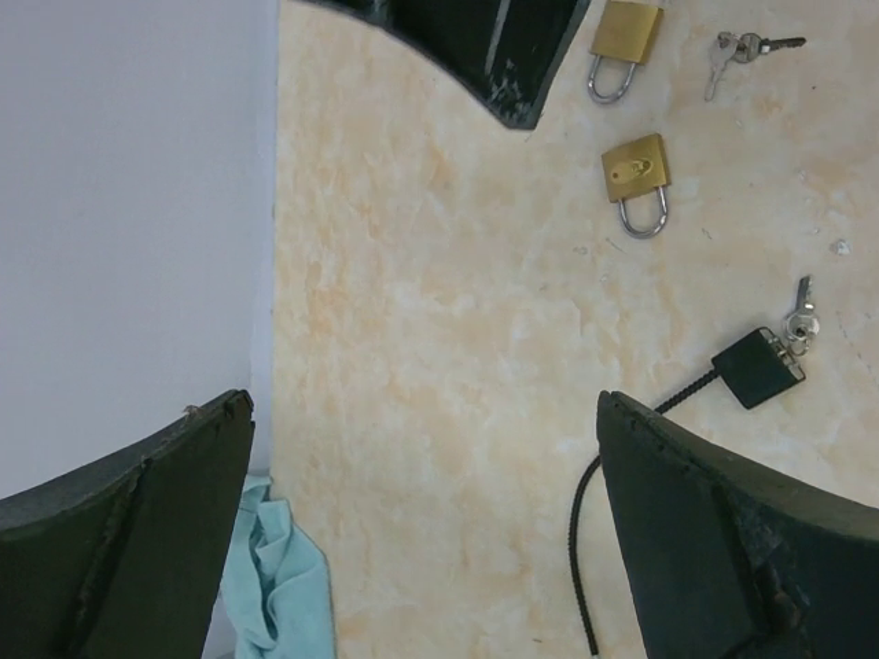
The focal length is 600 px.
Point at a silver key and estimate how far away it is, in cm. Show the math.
Pixel: (804, 326)
Opposite edges: (802, 279), (802, 354)
Size in the image = 354 - 279 = 75 px
Physical size ~ 3.9 cm
Depth = focal length * physical size / size in the image = 600 * 3.9 / 75 = 31.2 cm
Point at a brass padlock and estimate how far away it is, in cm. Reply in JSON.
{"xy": [613, 47], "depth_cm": 35.8}
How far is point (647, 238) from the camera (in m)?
0.36
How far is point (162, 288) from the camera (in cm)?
63.1
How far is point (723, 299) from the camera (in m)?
0.33
